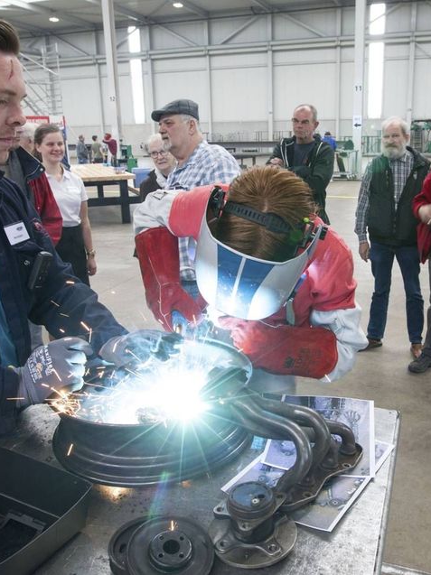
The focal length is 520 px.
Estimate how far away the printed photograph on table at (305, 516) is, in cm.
107.9
